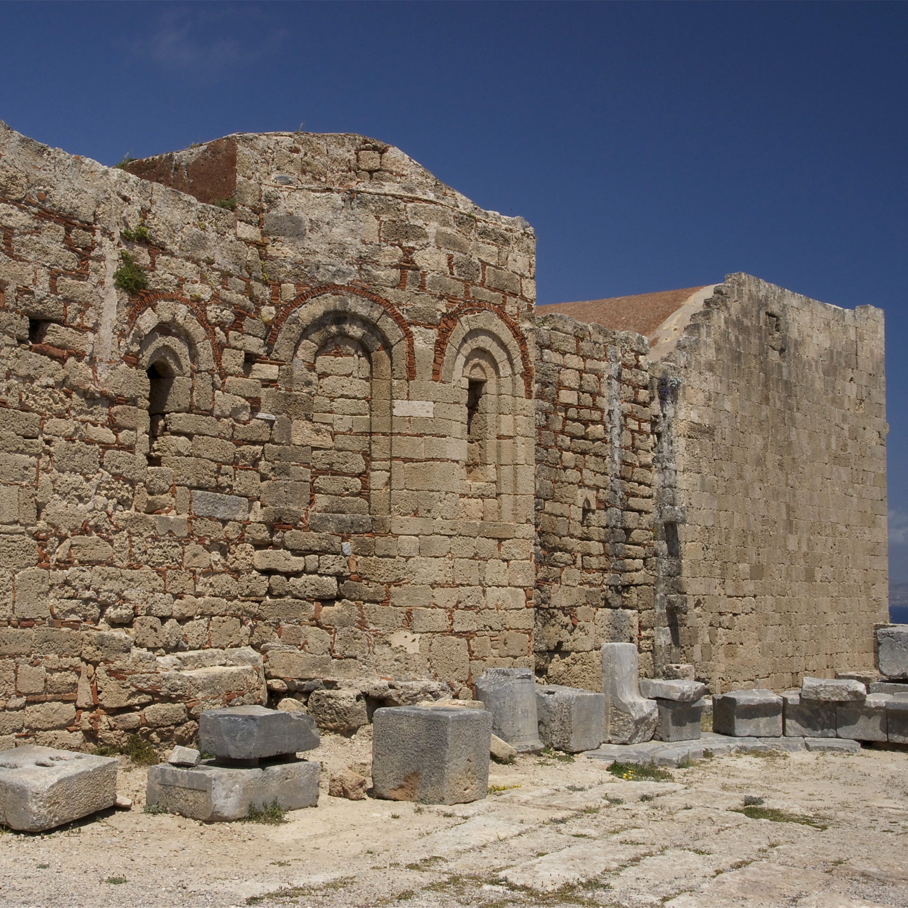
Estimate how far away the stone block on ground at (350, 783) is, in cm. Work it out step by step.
Edge pixels: (328, 784), (366, 784)
Physical size ≈ 25.3 cm
Size in pixels = 366 - 328 = 38 px
Focal length ≈ 1190 px
Depth = focal length × physical size / size in pixels = 1190 × 25.3 / 38 = 792.3 cm
